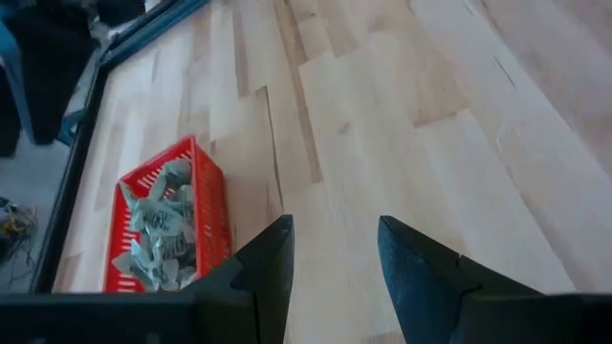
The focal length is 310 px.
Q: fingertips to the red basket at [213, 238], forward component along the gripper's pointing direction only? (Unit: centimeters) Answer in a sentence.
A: Depth-wise, along the approach, the red basket at [213, 238] lies in front of the fingers by 13.2 cm.
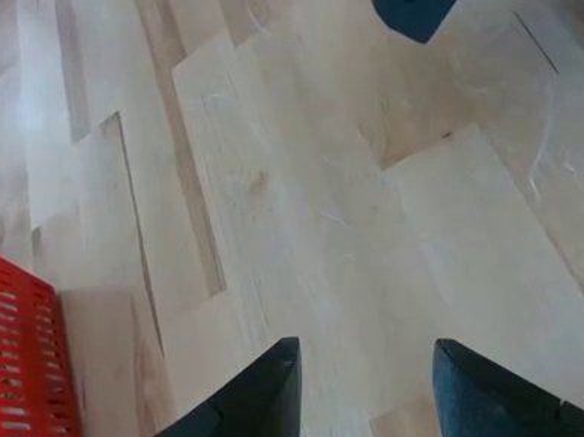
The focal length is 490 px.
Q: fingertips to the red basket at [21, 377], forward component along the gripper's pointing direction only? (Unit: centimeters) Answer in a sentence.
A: Depth-wise, along the approach, the red basket at [21, 377] lies in front of the fingers by 9.8 cm.
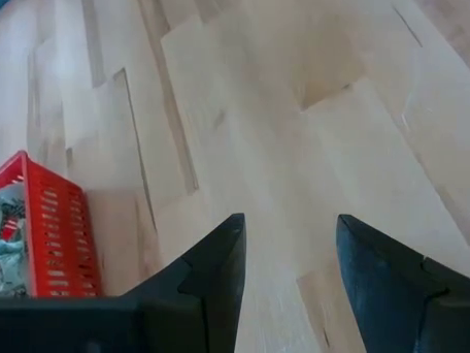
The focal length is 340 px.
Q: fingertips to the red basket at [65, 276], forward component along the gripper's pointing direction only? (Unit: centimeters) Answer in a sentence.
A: Depth-wise, along the approach, the red basket at [65, 276] lies in front of the fingers by 8.7 cm.
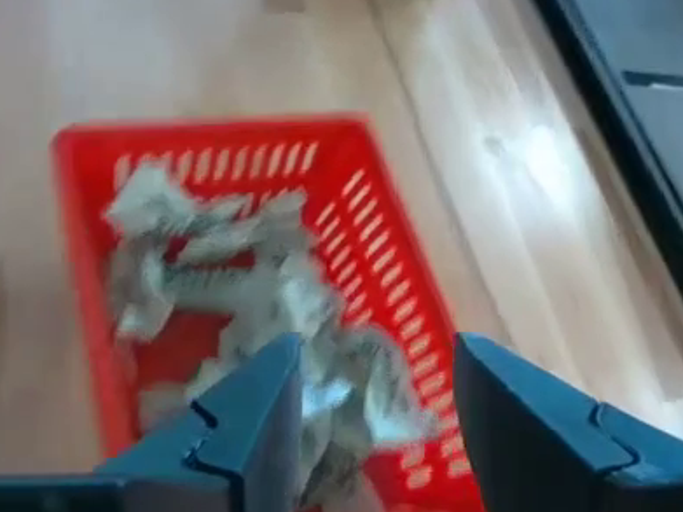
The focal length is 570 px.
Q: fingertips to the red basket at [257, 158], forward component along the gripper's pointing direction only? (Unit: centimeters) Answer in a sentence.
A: Depth-wise, along the approach, the red basket at [257, 158] lies in front of the fingers by 11.7 cm.
